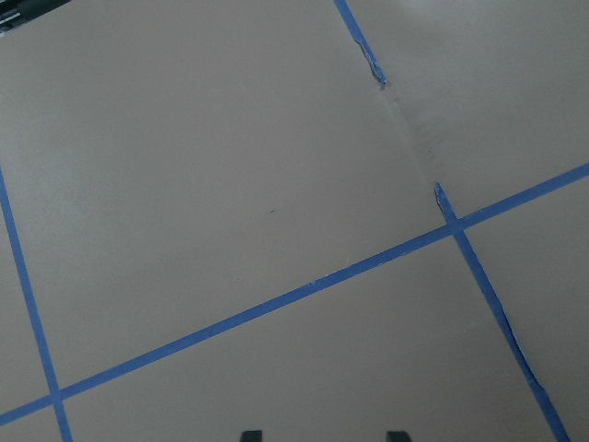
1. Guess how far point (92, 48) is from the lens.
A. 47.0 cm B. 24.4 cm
A
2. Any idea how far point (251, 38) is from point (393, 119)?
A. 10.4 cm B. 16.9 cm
B
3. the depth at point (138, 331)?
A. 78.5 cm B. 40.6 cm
B
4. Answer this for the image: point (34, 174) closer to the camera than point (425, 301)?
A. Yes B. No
B
